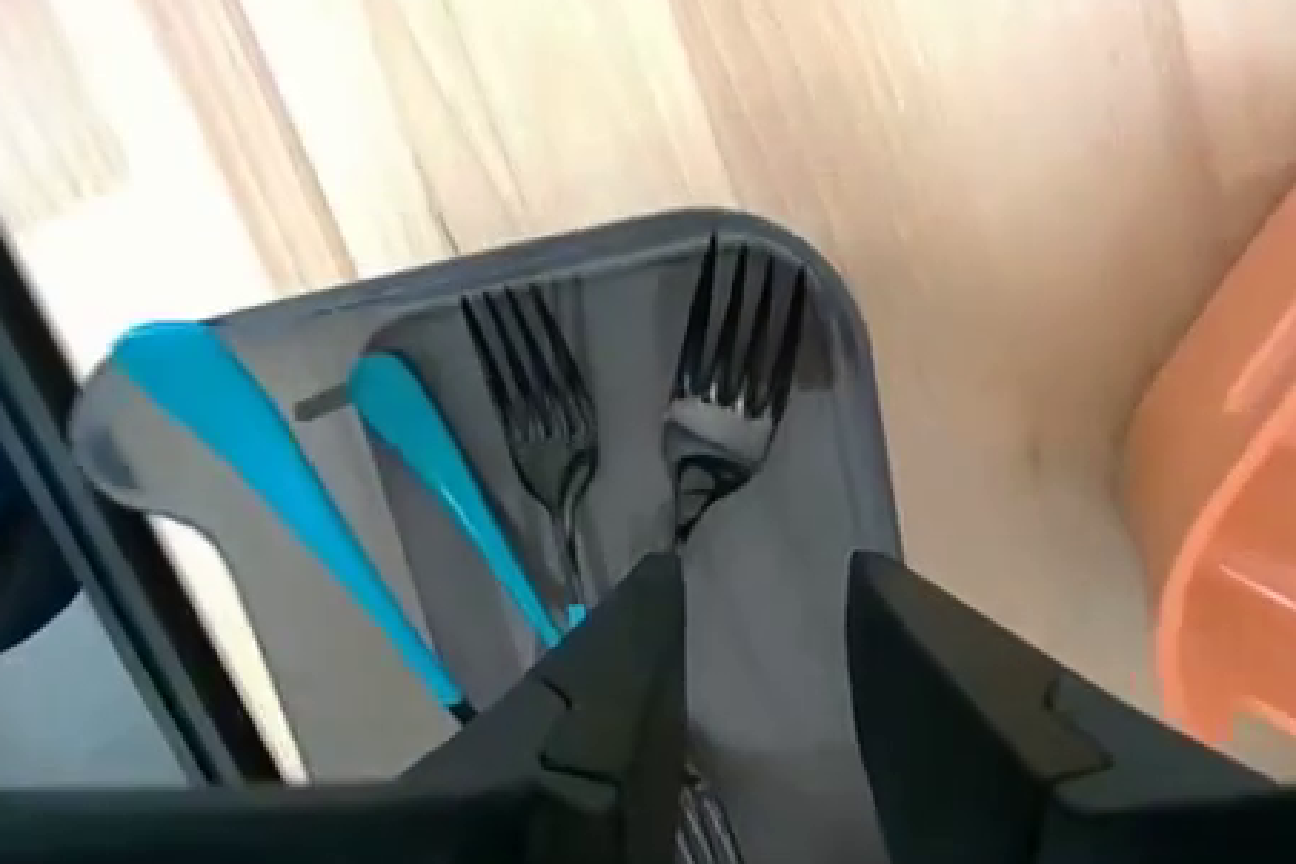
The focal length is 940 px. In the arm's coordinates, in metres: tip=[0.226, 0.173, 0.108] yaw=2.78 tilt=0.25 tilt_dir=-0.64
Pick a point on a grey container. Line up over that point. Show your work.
Grey container: pixel (828, 430)
Spot straight below the gripper: (839, 391)
Error right in the picture: about -0.002 m
Error up in the picture: about -0.009 m
Picture right, in the arm's axes = (cos(yaw), sin(yaw)) = (cos(2.78), sin(2.78)) = (-0.935, 0.354)
Picture up, in the arm's axes = (-sin(yaw), cos(yaw)) = (-0.354, -0.935)
Move = error right * picture right + error up * picture up = -0.002 * (-0.935, 0.354) + (-0.009) * (-0.354, -0.935) = (0.005, 0.008) m
Target = tip + move = (0.226, 0.173) + (0.005, 0.008) = (0.231, 0.181) m
Distance to move = sqrt(0.005^2 + 0.008^2) = 0.009 m
Lined up before the move (within 0.02 m)? 0.009 < 0.02, so yes
